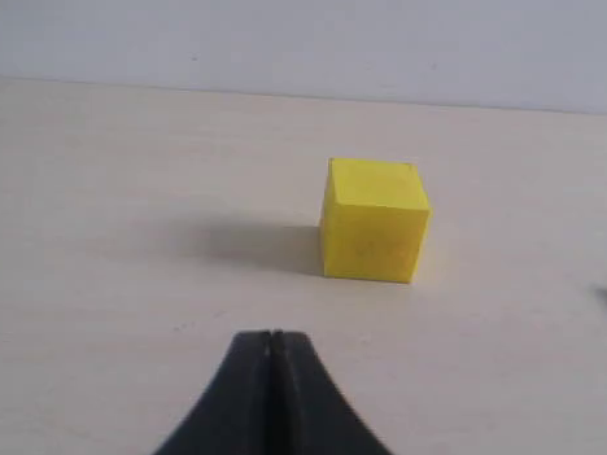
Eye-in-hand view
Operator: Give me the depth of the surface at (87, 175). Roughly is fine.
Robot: 51cm.
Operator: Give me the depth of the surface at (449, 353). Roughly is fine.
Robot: 38cm.
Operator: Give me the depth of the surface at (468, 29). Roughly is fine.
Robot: 65cm.
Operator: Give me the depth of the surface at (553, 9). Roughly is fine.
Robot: 64cm.
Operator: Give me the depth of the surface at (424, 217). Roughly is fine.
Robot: 40cm.
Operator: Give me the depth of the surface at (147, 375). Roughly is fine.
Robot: 35cm.
